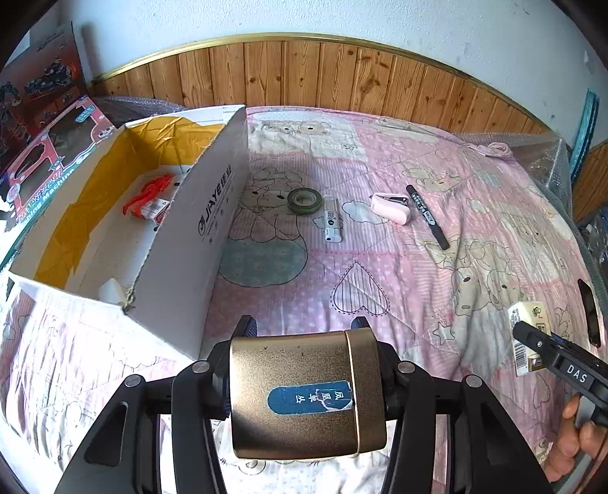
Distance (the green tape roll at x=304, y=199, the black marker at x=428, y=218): 186mm.
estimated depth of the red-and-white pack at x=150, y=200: 304mm.
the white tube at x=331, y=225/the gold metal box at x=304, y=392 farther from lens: The white tube.
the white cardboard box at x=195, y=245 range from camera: 186mm.
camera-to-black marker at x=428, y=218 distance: 320mm.
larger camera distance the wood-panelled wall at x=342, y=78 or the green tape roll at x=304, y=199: The wood-panelled wall.
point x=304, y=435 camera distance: 57mm.
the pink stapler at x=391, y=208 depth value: 312mm.
